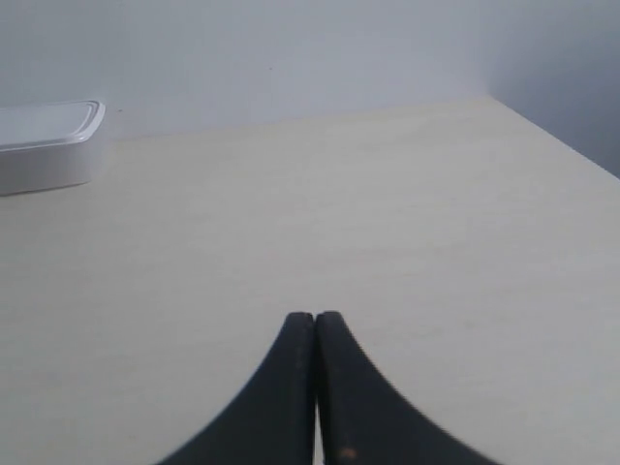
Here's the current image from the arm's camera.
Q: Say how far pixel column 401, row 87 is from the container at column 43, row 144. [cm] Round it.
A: about 49 cm
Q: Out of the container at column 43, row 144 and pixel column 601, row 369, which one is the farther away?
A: the container at column 43, row 144
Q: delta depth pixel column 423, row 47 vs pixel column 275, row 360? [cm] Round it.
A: about 60 cm
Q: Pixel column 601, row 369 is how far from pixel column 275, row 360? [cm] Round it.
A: about 32 cm
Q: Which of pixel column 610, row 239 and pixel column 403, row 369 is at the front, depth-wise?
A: pixel column 403, row 369
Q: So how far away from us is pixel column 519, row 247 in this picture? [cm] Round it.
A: about 44 cm
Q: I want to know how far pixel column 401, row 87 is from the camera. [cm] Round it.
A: about 72 cm
